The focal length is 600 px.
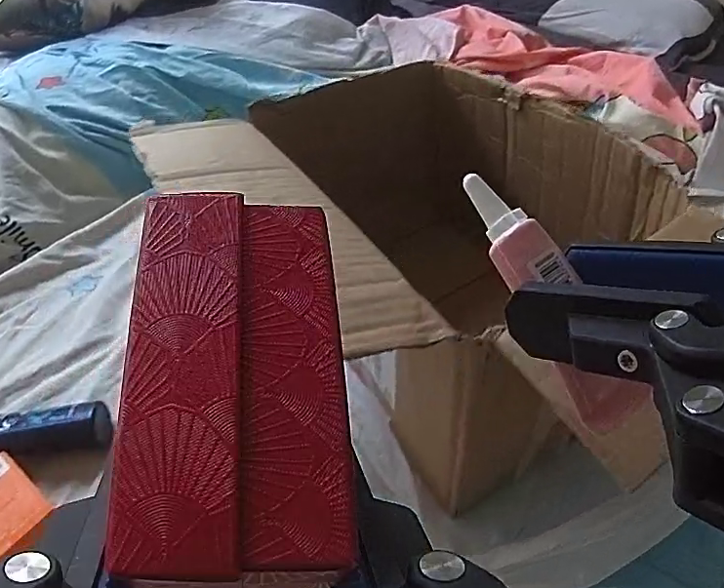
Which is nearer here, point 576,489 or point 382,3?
point 576,489

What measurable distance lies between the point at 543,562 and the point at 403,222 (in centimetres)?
30.2

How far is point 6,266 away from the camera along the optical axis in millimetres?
525

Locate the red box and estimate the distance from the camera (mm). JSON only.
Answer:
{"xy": [230, 396], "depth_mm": 81}

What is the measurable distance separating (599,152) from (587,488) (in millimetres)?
197

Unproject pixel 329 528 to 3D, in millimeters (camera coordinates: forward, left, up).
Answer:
(76, 3, -31)

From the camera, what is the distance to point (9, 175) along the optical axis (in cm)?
55.1

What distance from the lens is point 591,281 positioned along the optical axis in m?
0.150

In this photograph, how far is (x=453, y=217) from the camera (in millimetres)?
511

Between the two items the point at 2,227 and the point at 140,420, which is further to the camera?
the point at 2,227

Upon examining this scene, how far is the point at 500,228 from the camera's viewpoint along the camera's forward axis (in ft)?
0.504

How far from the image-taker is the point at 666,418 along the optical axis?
0.087m

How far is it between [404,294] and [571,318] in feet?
0.376

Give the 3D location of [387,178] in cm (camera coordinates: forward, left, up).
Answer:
(47.0, -2.2, 9.0)

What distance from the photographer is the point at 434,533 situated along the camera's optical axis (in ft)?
1.026

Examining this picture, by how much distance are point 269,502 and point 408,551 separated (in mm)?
26

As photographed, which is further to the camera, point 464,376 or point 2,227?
point 2,227

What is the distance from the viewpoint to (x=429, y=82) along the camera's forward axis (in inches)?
17.30
